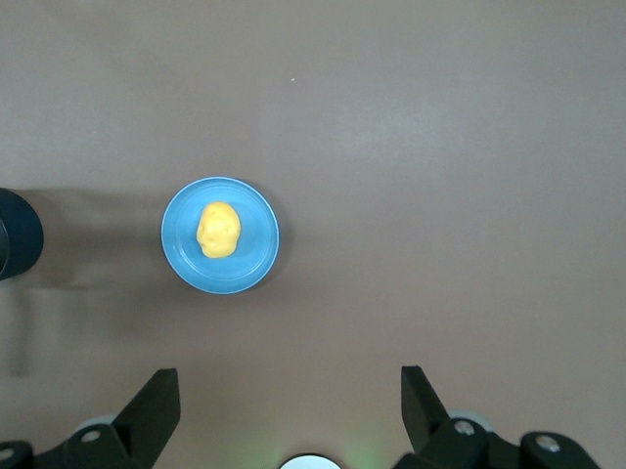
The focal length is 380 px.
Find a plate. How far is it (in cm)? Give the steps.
Pixel: (231, 274)
Opposite edges: (161, 235), (279, 235)
Apparent size = 279 - 161 = 118 px
Actual size ~ 19.7 cm
Depth = focal length * actual size / apparent size = 380 * 19.7 / 118 = 63.4 cm
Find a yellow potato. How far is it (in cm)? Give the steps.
Pixel: (218, 234)
Opposite edges: (218, 201), (218, 257)
Apparent size = 257 - 201 = 56 px
Actual size ~ 8.9 cm
Depth = focal length * actual size / apparent size = 380 * 8.9 / 56 = 60.4 cm
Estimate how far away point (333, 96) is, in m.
0.609
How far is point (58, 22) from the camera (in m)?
0.603
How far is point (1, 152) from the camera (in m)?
0.637
